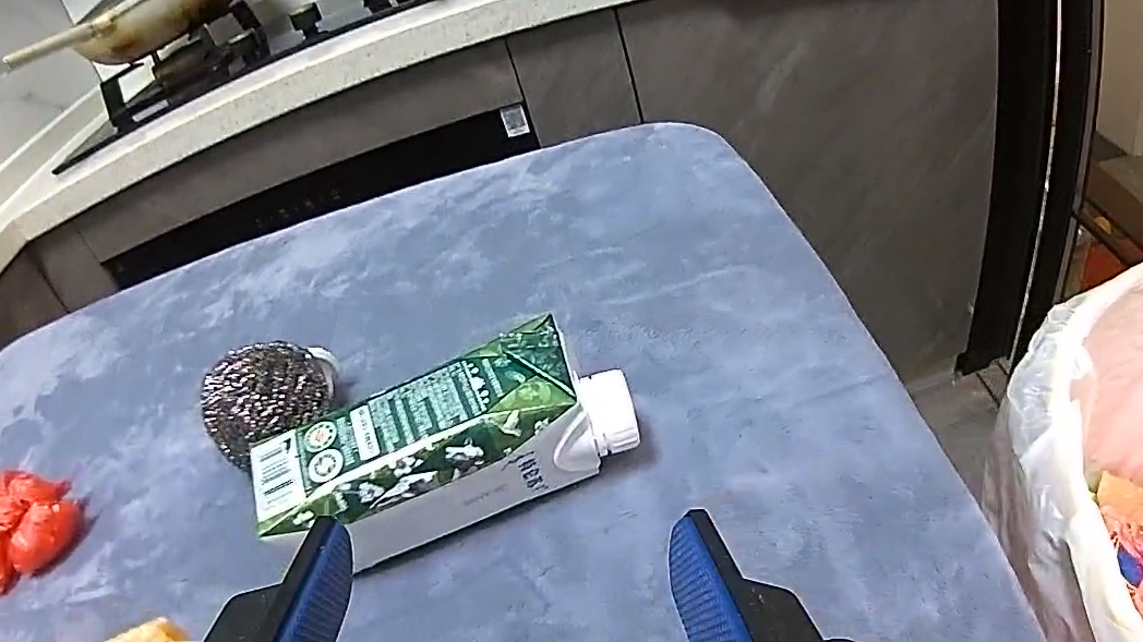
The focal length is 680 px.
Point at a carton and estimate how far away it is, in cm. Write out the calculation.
Position in the image: (431, 447)
Edges: (258, 536), (604, 377)
Apparent span = √((604 - 258)² + (536 - 377)²) = 381 px
True span ≈ 12.8 cm
Distance from the camera = focal length · true span / apparent span = 680 · 12.8 / 381 = 22.8 cm
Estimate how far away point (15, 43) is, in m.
0.865
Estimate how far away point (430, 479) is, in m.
0.213
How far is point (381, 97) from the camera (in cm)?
67.4
